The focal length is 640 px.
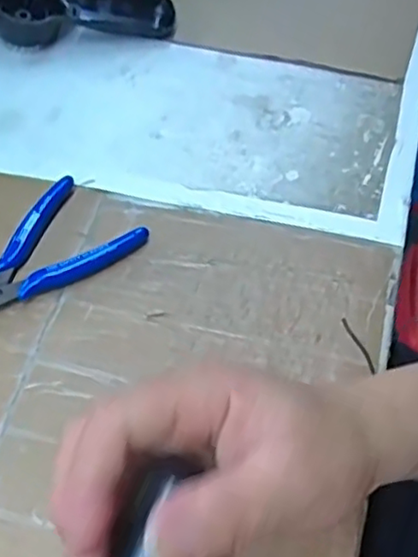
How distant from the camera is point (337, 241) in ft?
1.413

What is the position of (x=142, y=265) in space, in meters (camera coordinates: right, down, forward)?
(-0.043, -0.008, 0.415)

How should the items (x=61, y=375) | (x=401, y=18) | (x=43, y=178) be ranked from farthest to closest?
1. (x=401, y=18)
2. (x=43, y=178)
3. (x=61, y=375)

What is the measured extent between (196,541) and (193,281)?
9.22 inches

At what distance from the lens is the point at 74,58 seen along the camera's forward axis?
1.786 ft

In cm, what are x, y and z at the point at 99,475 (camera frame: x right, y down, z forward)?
(-3.6, 6.4, 20.3)

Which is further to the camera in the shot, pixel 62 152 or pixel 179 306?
pixel 62 152

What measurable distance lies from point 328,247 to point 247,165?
9.2 cm

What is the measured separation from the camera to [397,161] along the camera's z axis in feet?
1.552

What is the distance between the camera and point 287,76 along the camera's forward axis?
532mm

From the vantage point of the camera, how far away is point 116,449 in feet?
0.679

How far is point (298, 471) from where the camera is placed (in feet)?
0.693

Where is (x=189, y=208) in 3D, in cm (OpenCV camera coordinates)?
(-1.4, -4.7, 44.9)

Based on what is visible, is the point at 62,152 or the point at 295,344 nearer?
the point at 295,344

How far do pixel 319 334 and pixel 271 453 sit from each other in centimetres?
18.1

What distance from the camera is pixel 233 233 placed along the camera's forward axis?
0.434 meters

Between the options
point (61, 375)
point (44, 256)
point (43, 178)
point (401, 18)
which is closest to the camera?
point (61, 375)

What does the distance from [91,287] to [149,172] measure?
0.355 feet

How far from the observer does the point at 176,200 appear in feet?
1.487

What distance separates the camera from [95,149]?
0.489 meters

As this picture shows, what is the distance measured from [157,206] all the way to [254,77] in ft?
0.509

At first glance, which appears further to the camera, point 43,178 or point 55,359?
point 43,178

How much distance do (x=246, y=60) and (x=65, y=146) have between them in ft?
0.552
